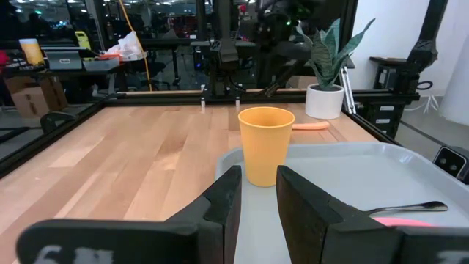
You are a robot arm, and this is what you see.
Report the longest visible dimension of the orange-yellow cup at pixel (271, 119). A rough figure will do.
=> Approximately 128 millimetres.
How wide is the orange-yellow cup at pixel (271, 119), for grasping purposes? A rough figure will do.
=> roughly 68 millimetres
Report the depth value at the spoon at pixel (435, 206). A rough figure will do.
=> Depth: 338 millimetres.
